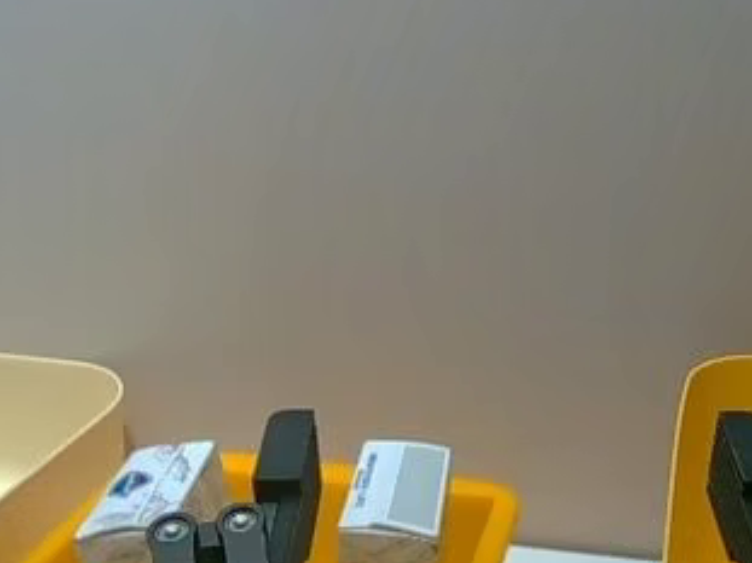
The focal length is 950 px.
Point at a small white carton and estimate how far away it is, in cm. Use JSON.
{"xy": [392, 515], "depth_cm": 32.5}
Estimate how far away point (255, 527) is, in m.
0.149
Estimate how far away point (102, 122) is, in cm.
47.3
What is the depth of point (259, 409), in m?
0.503
